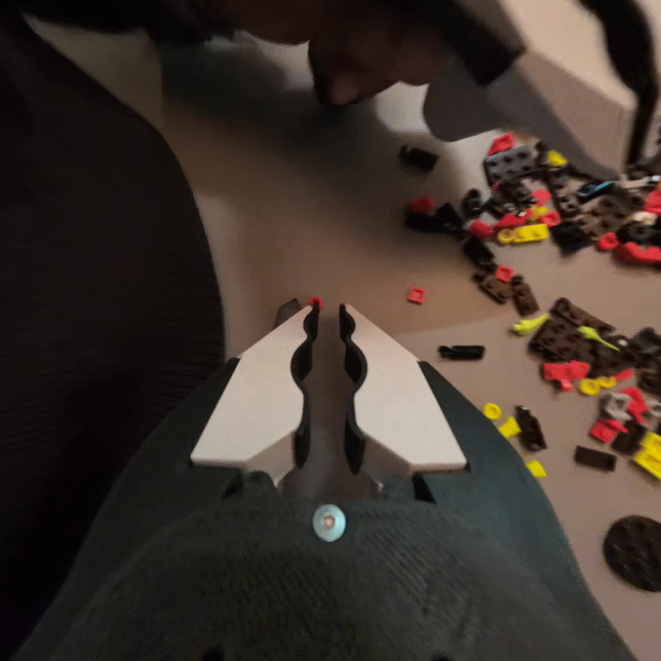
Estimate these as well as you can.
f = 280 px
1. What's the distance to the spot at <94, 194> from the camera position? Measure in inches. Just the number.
5.5
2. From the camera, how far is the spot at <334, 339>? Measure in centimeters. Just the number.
16.4
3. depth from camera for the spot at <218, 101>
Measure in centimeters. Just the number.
18.8
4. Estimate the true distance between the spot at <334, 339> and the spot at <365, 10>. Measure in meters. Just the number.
0.135
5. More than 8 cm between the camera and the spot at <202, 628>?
No.
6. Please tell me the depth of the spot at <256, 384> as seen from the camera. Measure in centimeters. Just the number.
8.4
